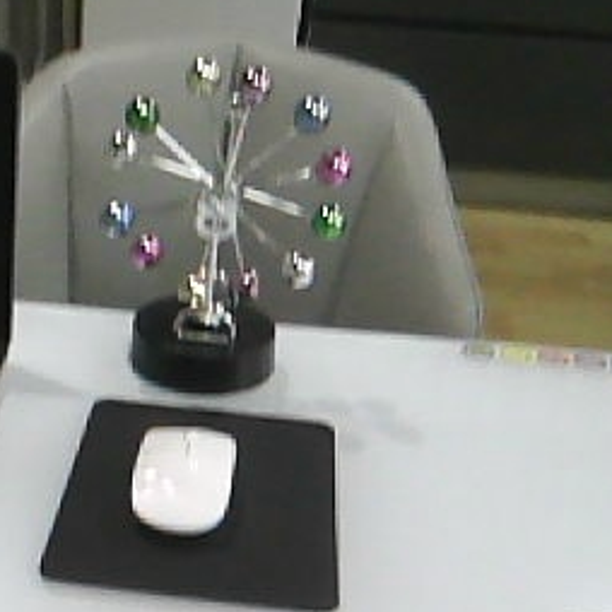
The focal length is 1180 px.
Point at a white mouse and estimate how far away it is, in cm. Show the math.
Location: (184, 466)
Edges: (133, 473), (230, 486)
Apparent size = √((230 - 133)² + (486 - 473)²) = 98 px
Physical size ≈ 5.8 cm
Depth = focal length · physical size / apparent size = 1180 · 5.8 / 98 = 69.8 cm
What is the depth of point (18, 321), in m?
0.91
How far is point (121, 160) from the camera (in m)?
0.80
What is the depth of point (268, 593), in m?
0.64
